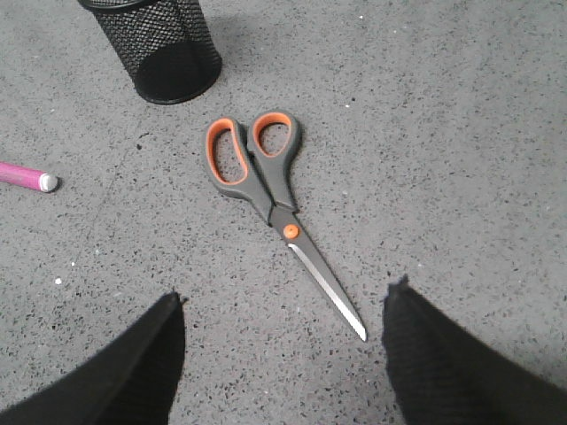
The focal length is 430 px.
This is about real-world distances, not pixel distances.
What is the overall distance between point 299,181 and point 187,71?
0.15 metres

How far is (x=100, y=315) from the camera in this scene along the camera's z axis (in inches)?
11.10

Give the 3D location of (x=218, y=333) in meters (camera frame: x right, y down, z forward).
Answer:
(-0.041, 0.078, 0.262)

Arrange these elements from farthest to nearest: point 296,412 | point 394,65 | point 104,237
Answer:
point 394,65, point 104,237, point 296,412

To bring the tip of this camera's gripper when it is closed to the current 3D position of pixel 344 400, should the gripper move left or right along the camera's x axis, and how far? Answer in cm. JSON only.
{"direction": "right", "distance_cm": 3.0}

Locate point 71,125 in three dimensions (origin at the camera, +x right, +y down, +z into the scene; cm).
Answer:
(-19.3, -7.0, 39.2)

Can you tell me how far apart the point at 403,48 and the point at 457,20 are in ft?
0.18

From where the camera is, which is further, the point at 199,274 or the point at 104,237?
the point at 104,237

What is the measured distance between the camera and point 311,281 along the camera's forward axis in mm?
268

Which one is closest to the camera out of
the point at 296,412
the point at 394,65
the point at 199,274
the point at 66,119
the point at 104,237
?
the point at 296,412

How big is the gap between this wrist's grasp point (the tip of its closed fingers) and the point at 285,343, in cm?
14.4

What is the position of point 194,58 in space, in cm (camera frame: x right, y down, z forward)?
(-7.9, -12.4, 37.5)

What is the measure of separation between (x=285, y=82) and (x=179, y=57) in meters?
0.09

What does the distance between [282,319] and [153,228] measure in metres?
0.12

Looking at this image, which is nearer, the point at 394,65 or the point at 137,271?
the point at 137,271

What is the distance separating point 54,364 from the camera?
10.58 inches

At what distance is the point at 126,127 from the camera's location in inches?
14.90

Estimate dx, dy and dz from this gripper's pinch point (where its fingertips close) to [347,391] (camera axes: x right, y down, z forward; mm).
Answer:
(32, 69, 116)

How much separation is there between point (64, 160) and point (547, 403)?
38.4cm

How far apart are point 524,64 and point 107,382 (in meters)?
0.37

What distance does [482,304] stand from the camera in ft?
0.81

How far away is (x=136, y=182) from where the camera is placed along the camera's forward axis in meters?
0.34

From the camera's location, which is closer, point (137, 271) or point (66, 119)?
point (137, 271)

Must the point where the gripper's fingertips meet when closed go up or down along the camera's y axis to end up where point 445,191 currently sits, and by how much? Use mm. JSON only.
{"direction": "up", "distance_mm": 40}

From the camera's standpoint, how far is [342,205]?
29.7cm

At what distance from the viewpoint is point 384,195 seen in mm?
296

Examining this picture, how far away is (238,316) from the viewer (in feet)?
0.87
